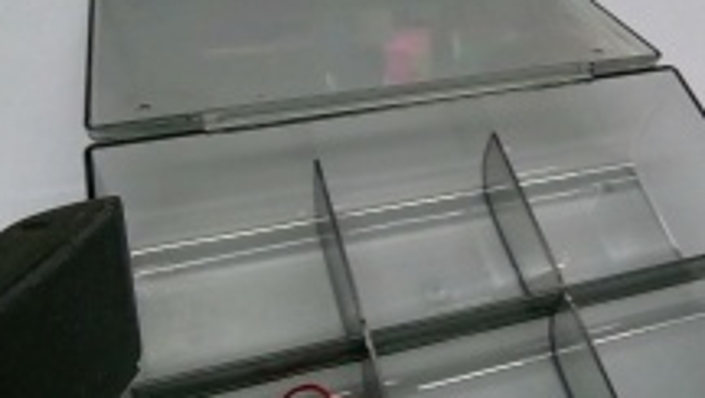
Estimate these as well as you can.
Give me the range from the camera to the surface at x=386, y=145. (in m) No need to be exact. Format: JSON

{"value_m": 0.25}

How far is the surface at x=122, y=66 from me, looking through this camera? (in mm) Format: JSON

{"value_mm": 250}

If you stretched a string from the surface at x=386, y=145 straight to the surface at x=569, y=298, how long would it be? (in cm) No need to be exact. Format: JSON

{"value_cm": 9}

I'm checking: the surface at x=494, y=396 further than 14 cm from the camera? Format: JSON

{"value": true}

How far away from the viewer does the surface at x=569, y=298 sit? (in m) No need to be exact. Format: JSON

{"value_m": 0.20}

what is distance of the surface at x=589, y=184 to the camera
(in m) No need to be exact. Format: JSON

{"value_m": 0.25}

